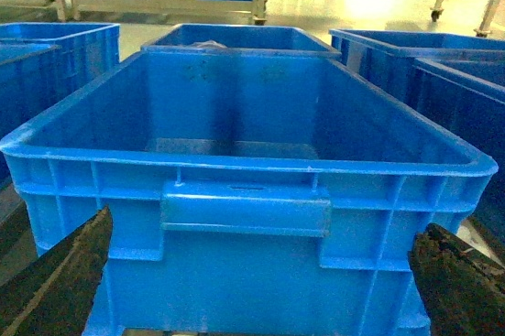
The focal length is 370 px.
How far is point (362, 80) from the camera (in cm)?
44.5
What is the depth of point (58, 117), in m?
0.29
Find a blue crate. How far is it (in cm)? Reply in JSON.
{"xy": [249, 167], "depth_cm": 21.6}
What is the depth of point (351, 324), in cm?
27.5
